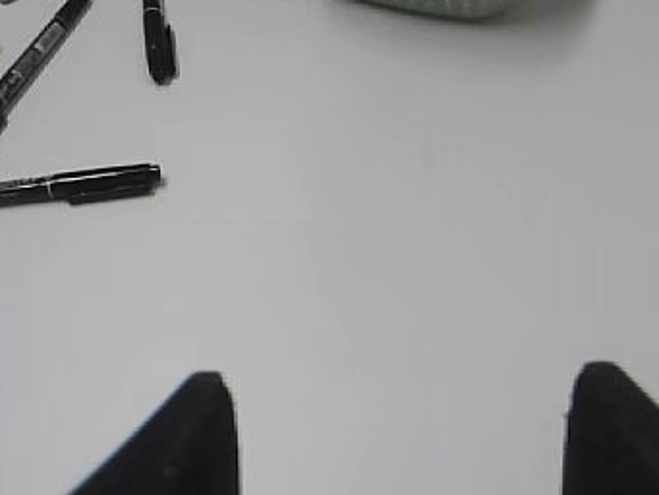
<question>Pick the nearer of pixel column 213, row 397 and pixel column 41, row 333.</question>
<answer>pixel column 213, row 397</answer>
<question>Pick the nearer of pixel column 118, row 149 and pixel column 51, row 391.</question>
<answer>pixel column 51, row 391</answer>
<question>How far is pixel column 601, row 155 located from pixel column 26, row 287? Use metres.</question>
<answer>0.267</answer>
